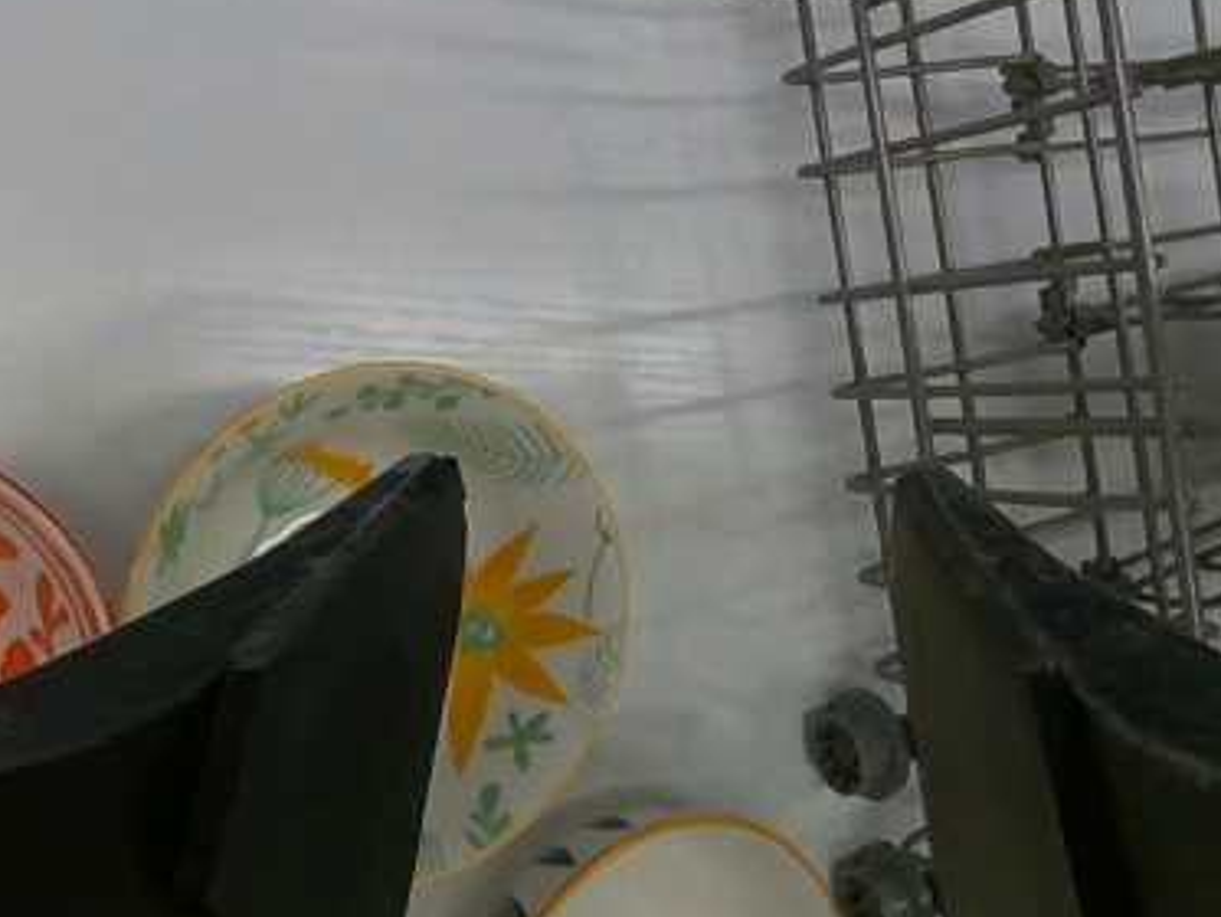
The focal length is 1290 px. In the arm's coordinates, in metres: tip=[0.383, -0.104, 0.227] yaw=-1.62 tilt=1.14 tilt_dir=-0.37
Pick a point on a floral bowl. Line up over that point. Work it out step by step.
Floral bowl: at (545, 607)
Going straight down, the gripper lands at: (253, 508)
Gap right in the picture ≈ 0.072 m
Gap up in the picture ≈ -0.025 m
Picture right, in the arm's axes = (cos(yaw), sin(yaw)) = (cos(-1.62), sin(-1.62)) = (-0.049, -0.999)
Picture up, in the arm's axes = (-sin(yaw), cos(yaw)) = (0.999, -0.049)
Move = gap right * picture right + gap up * picture up = 0.072 * (-0.049, -0.999) + (-0.025) * (0.999, -0.049) = (-0.029, -0.071) m
Goal = tip + move = (0.383, -0.104) + (-0.029, -0.071) = (0.354, -0.175) m
Distance to move = sqrt((-0.029)^2 + (-0.071)^2) = 0.077 m
Lined up to begin with (within 0.02 m)? 0.077 >= 0.02, so no
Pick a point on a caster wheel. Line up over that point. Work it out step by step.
Caster wheel: at (859, 745)
Going straight down, the gripper lands at: (253, 508)
Gap right in the picture ≈ 0.193 m
Gap up in the picture ≈ -0.075 m
Picture right, in the arm's axes = (cos(yaw), sin(yaw)) = (cos(-1.62), sin(-1.62)) = (-0.049, -0.999)
Picture up, in the arm's axes = (-sin(yaw), cos(yaw)) = (0.999, -0.049)
Move = gap right * picture right + gap up * picture up = 0.193 * (-0.049, -0.999) + (-0.075) * (0.999, -0.049) = (-0.084, -0.189) m
Goal = tip + move = (0.383, -0.104) + (-0.084, -0.189) = (0.299, -0.293) m
Distance to move = sqrt((-0.084)^2 + (-0.189)^2) = 0.207 m
Lined up to begin with (within 0.02 m)? 0.207 >= 0.02, so no
